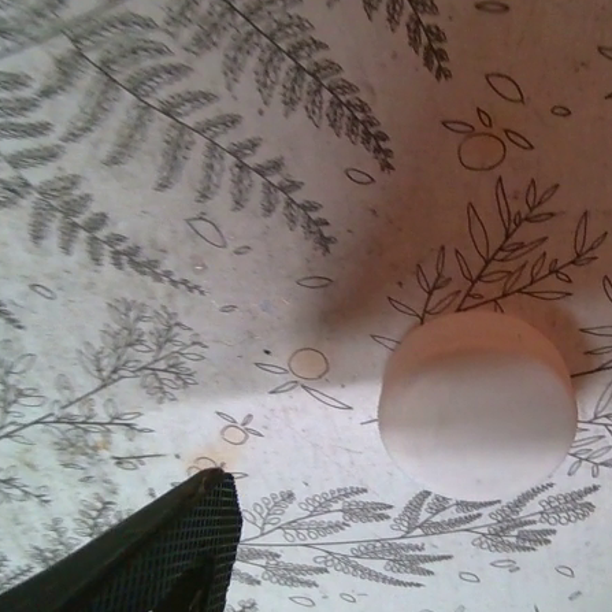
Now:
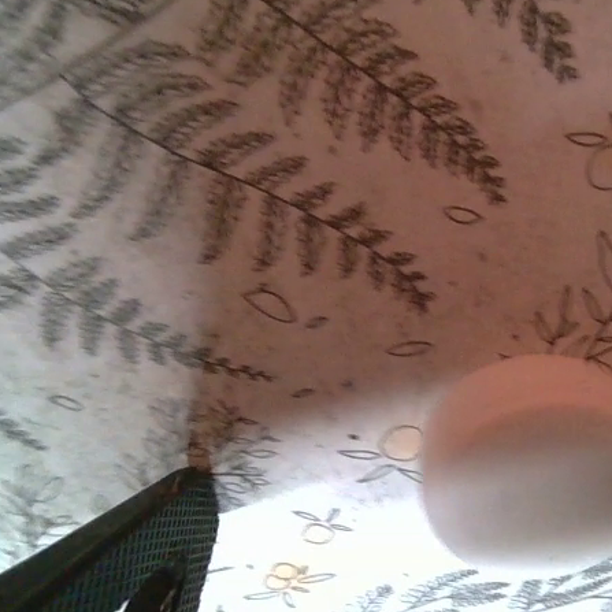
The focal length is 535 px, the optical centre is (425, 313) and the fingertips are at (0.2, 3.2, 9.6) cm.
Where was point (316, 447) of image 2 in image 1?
[237, 356]
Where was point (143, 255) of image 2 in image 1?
[112, 178]
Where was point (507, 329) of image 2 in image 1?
[393, 276]
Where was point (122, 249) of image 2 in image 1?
[97, 171]
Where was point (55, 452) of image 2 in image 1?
[30, 332]
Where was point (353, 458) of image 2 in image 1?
[266, 370]
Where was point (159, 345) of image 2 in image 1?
[119, 253]
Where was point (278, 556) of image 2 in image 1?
[201, 450]
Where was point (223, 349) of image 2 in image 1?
[168, 263]
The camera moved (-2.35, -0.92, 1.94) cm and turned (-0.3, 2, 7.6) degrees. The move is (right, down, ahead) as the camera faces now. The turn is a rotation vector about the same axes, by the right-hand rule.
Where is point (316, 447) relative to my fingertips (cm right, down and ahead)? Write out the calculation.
Match in image 1: (237, 356)
Lens distortion: small
Without the rotation = (237, 356) rotated by (0.3, -2, -7.6) degrees = (223, 380)
Parallax in x = 223 - 316 = -93 px
Pixels from centre = 223 - 425 = -202 px
Depth = (focal length × move right - pixels from centre × move ahead) / parallax = (535 × (-2.35) - (-202) × 1.94) / (-93) = (-1257.25 - (-391.88)) / (-93) = -865.37 / (-93) = 9.3 cm
Right of the camera = (x - centre x) × depth / focal length = (316 - 425) × 9.3 / 535 = -1.9 cm
Down from the camera = (y - centre y) × depth / focal length = (447 - 313) × 9.3 / 535 = 2.3 cm
Offset = (right, down, depth) - fingertips = (-1.9, 2.3, 9.3) - (0.2, 3.2, 9.6) = (-2.1, -0.9, -0.3) cm
Would the fingertips close on that exact spot? maybe
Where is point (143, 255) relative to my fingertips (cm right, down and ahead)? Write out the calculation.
Match in image 1: (112, 178)
Lens distortion: small
Without the rotation = (112, 178) rotated by (0.3, -2, -7.6) degrees = (70, 217)
Parallax in x = 70 - 143 = -73 px
Pixels from centre = 70 - 425 = -355 px
Depth = (focal length × move right - pixels from centre × move ahead) / parallax = (535 × (-2.35) - (-355) × 1.94) / (-73) = (-1257.25 - (-688.7)) / (-73) = -568.55 / (-73) = 7.8 cm
Right of the camera = (x - centre x) × depth / focal length = (143 - 425) × 7.8 / 535 = -4.1 cm
Down from the camera = (y - centre y) × depth / focal length = (255 - 313) × 7.8 / 535 = -0.8 cm
Offset = (right, down, depth) - fingertips = (-4.1, -0.8, 7.8) - (0.2, 3.2, 9.6) = (-4.3, -4.0, -1.8) cm
Would the fingertips close on that exact spot? no
